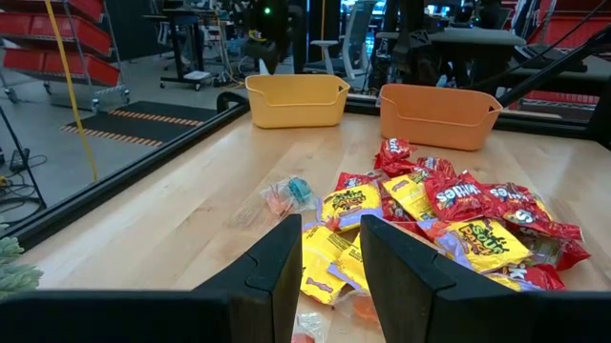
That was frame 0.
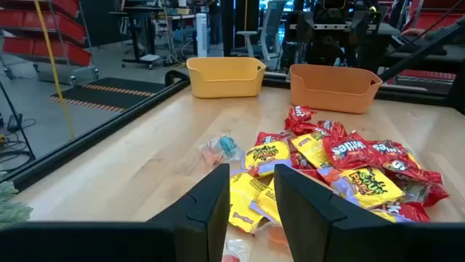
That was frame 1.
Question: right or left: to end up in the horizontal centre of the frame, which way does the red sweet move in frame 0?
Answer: Left.

